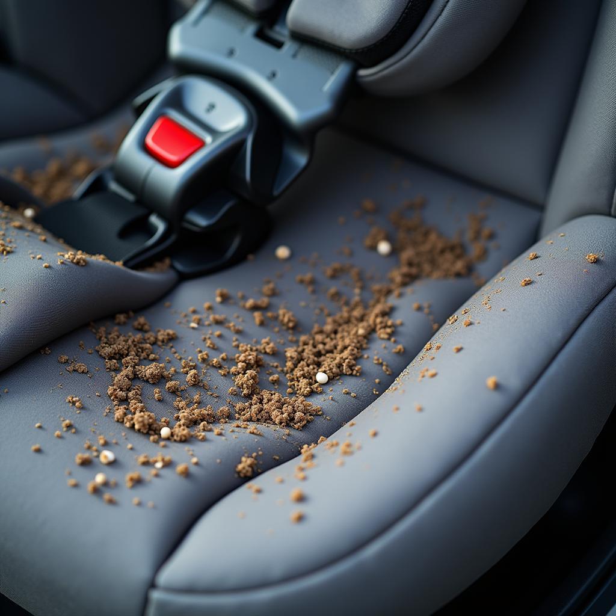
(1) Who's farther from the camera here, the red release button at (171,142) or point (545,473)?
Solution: The red release button at (171,142).
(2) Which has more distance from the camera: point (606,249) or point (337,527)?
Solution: Point (606,249).
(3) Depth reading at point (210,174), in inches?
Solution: 18.1 inches.
